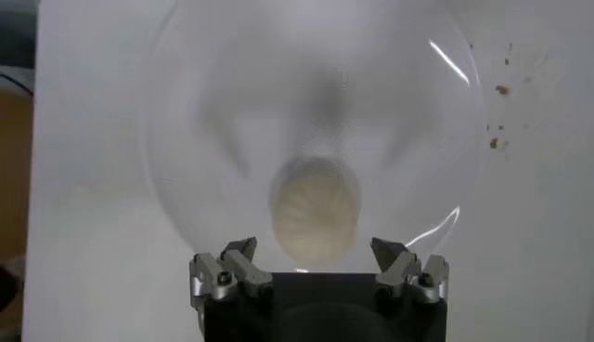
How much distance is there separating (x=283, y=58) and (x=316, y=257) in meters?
0.193

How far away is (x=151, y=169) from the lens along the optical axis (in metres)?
0.269

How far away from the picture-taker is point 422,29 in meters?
0.288

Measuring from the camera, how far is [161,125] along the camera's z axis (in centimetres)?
26.8

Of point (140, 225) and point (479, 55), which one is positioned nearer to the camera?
point (140, 225)

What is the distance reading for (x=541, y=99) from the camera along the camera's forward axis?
1.089ft

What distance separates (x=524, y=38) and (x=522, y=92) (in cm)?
5.6

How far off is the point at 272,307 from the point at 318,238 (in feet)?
0.531

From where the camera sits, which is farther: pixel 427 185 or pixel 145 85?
pixel 427 185

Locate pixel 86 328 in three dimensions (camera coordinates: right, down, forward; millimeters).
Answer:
(-203, 146, 290)

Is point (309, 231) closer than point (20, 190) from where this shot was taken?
Yes

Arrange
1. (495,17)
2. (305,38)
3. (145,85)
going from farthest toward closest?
1. (495,17)
2. (305,38)
3. (145,85)

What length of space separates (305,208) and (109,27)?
24.1 centimetres

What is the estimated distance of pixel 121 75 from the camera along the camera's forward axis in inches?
10.86

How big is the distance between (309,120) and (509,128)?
21.8cm

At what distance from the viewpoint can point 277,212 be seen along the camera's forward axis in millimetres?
297

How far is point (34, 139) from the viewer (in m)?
0.269

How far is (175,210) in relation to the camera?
27.3 cm

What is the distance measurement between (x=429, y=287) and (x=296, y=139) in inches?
7.36

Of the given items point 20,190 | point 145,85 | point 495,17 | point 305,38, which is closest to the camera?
point 145,85

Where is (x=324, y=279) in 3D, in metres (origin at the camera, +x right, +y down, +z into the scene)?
(0.013, 0.056, 0.165)

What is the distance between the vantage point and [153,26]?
0.908 ft

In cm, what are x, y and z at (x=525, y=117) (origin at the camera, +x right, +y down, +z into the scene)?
(24.4, -6.2, 33.0)
